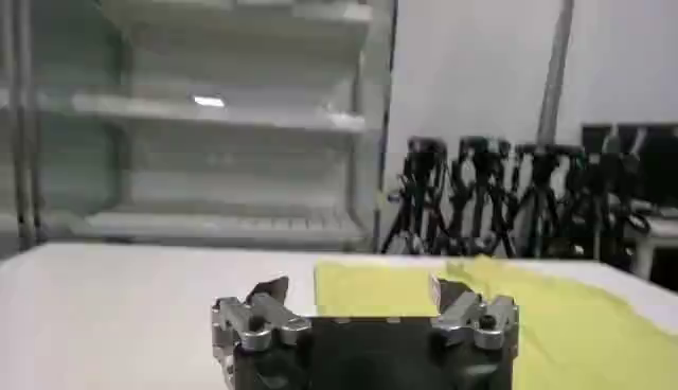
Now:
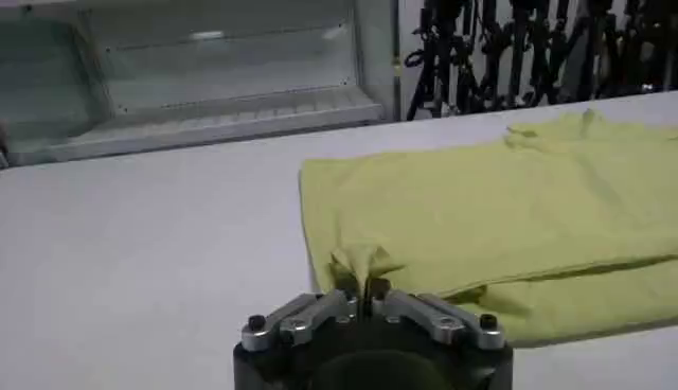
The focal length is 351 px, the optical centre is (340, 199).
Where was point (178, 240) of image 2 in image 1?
[199, 322]
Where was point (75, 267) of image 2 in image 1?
[122, 331]
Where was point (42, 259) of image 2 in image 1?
[96, 321]
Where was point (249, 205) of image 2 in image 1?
hidden
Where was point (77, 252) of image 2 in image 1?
[122, 320]
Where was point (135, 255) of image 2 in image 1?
[167, 329]
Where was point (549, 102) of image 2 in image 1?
[505, 248]
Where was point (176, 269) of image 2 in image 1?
[199, 343]
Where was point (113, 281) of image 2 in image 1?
[153, 345]
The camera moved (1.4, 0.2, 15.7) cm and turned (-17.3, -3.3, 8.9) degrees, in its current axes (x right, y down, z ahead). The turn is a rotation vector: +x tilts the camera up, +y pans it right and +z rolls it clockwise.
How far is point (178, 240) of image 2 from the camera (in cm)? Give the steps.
Match in image 1: (199, 322)
Lens distortion: small
Without the rotation = (199, 322) rotated by (17.3, 3.3, -8.9) degrees = (241, 227)
Disparity in x = 241 − 178 = 63 px
Pixels from centre = 241 − 340 = -99 px
Depth = (focal length × move right − pixels from centre × move ahead) ÷ disparity = (351 × 1.4 − (-99) × 15.7) ÷ 63 = (491.4 − (-1554.3)) ÷ 63 = 2045.7 ÷ 63 = 32.5 cm
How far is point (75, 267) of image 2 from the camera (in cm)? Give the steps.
Match in image 1: (122, 331)
Lens distortion: small
Without the rotation = (122, 331) rotated by (17.3, 3.3, -8.9) degrees = (176, 244)
Disparity in x = 176 − 75 = 101 px
Pixels from centre = 176 − 340 = -164 px
Depth = (focal length × move right − pixels from centre × move ahead) ÷ disparity = (351 × 1.4 − (-164) × 15.7) ÷ 101 = (491.4 − (-2574.8)) ÷ 101 = 3066.2 ÷ 101 = 30.4 cm
